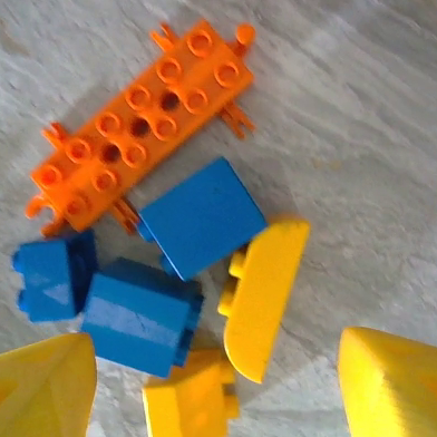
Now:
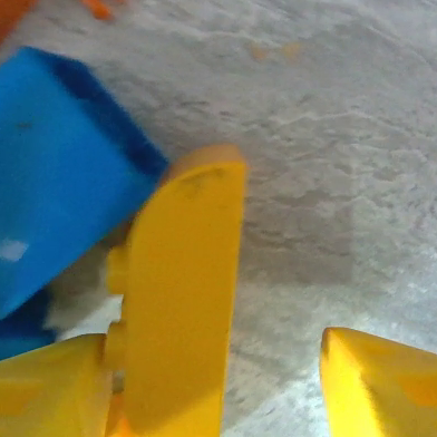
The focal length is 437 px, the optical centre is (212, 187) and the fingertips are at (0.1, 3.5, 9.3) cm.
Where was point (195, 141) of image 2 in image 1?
[279, 206]
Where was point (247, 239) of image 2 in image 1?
[301, 264]
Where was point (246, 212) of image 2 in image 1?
[304, 248]
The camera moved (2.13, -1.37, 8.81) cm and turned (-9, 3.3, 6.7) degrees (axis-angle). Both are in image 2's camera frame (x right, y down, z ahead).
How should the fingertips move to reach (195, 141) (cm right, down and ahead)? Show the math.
In image 1: (279, 206)
Lens distortion: small
With the camera's turn undone = (279, 206) rotated by (9, -3.3, -6.7) degrees = (252, 131)
Parallax in x = 252 − 195 = 57 px
Pixels from centre = 252 − 212 = 40 px
Depth = (focal length × move right − pixels from centre × move ahead) ÷ parallax = (437 × 2.13 − 40 × 8.81) ÷ 57 = (930.81 − 352.4) ÷ 57 = 578.41 ÷ 57 = 10.1 cm
Right of the camera = (x − centre x) × depth ÷ focal length = (195 − 212) × 10.1 ÷ 437 = -0.4 cm
Down from the camera = (y − centre y) × depth ÷ focal length = (141 − 187) × 10.1 ÷ 437 = -1.1 cm
From the fingertips = (right, down, depth) − fingertips = (-0.4, -1.1, 10.1) − (0.1, 3.5, 9.3) = (-0.5, -4.6, 0.8) cm
Would closing now pinch that exact spot? no
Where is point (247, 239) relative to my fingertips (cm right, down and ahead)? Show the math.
In image 1: (301, 264)
Lens distortion: small
With the camera's turn undone = (301, 264) rotated by (9, -3.3, -6.7) degrees = (278, 185)
Parallax in y = 185 − 239 = -54 px
Pixels from centre = 185 − 187 = -2 px
Depth = (focal length × move down − pixels from centre × move ahead) ÷ parallax = (437 × (-1.37) − (-2) × 8.81) ÷ (-54) = (-598.69 − (-17.62)) ÷ (-54) = -581.07 ÷ (-54) = 10.8 cm
Right of the camera = (x − centre x) × depth ÷ focal length = (247 − 212) × 10.8 ÷ 437 = 0.9 cm
Down from the camera = (y − centre y) × depth ÷ focal length = (239 − 187) × 10.8 ÷ 437 = 1.3 cm
From the fingertips = (right, down, depth) − fingertips = (0.9, 1.3, 10.8) − (0.1, 3.5, 9.3) = (0.8, -2.2, 1.5) cm
Would closing now pinch that exact spot? no
